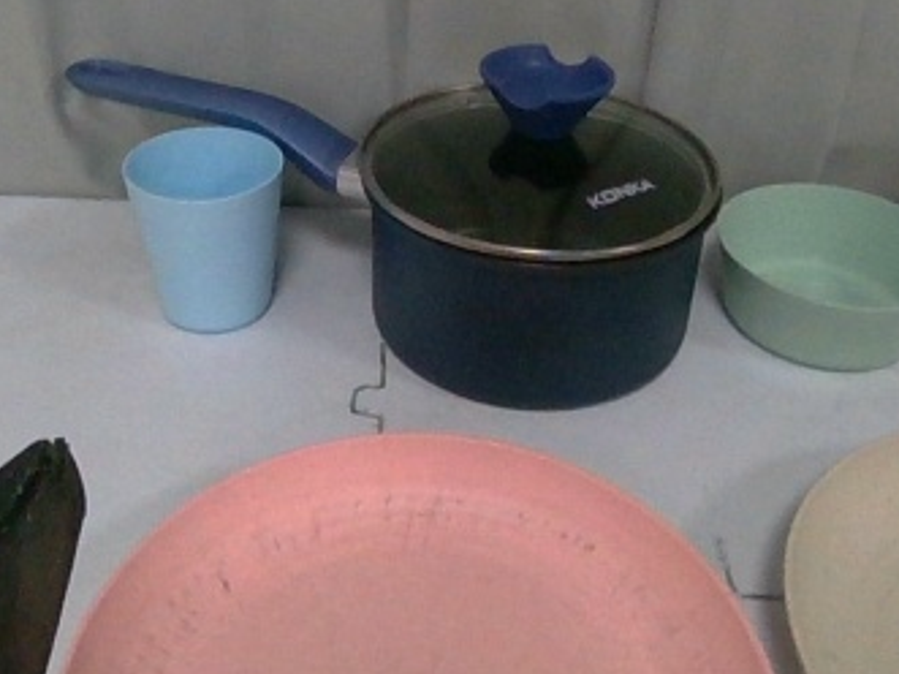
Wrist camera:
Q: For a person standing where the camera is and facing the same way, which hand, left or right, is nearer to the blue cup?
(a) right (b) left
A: (b) left
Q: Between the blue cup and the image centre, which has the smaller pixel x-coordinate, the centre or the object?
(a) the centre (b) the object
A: (b) the object
